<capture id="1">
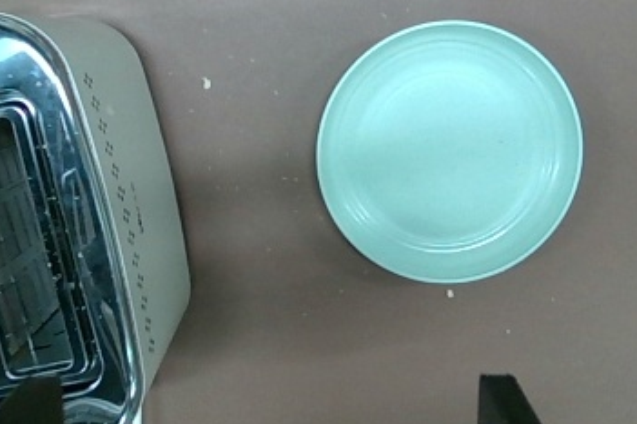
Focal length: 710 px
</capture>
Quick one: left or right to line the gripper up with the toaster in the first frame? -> Left.
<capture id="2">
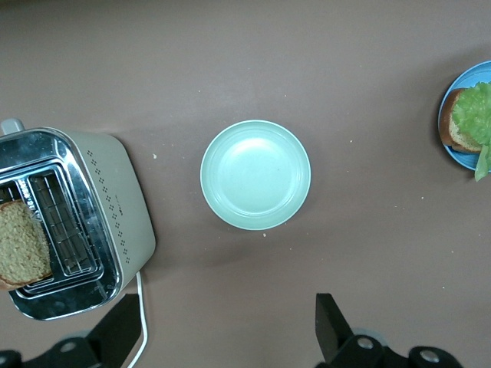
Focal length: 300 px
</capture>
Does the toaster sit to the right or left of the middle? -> Left.
